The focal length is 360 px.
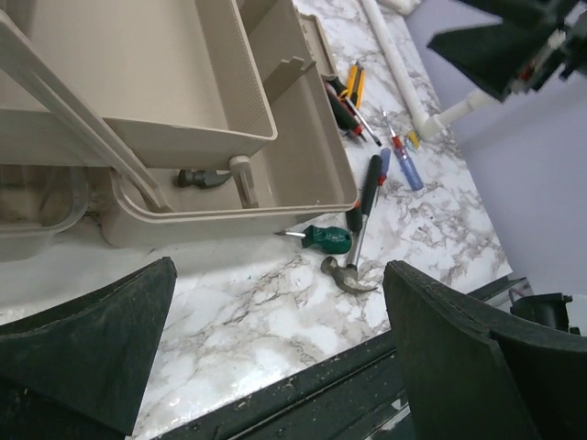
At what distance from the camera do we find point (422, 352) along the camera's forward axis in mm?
106

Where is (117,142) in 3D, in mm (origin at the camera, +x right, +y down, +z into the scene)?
(-81, -37, 163)

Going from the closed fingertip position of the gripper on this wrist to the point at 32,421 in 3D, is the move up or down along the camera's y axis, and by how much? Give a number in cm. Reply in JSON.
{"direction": "down", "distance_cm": 1.9}

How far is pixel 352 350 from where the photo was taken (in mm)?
418

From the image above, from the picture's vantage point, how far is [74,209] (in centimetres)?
19.9

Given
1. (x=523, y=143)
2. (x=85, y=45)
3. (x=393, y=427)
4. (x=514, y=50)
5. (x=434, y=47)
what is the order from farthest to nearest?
(x=523, y=143) > (x=393, y=427) > (x=434, y=47) > (x=514, y=50) > (x=85, y=45)

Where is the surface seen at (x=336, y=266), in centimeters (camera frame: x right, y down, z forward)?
(4.8, 5.0, 42.7)

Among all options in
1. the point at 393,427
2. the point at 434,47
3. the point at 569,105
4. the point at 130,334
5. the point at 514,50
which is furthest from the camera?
the point at 569,105

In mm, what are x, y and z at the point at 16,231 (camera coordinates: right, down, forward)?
(-140, 4, 178)

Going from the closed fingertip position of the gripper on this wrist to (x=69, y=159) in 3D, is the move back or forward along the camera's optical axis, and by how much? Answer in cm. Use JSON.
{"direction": "forward", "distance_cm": 2.3}

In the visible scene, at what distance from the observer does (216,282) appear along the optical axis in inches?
13.47

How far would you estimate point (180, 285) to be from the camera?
320 millimetres

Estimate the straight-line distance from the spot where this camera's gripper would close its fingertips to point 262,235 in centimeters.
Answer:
24.8

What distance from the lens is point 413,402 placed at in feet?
0.376

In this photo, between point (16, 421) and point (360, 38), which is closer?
point (16, 421)

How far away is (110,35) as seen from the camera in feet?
0.709

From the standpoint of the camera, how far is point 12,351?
6.4 cm

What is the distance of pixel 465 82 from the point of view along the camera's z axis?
0.823 m

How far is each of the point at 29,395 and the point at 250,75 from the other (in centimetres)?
20.4

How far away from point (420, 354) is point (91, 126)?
0.490 ft

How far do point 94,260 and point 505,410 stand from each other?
29.6cm

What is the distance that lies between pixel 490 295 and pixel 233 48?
644 millimetres

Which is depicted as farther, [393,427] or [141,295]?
[393,427]

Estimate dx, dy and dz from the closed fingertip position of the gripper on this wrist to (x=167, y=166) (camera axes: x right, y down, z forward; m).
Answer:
(-0.069, -0.053, 0.062)

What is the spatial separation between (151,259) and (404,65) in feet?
2.154

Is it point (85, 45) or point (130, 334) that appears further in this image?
point (85, 45)

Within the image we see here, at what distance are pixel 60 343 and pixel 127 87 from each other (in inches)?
7.06
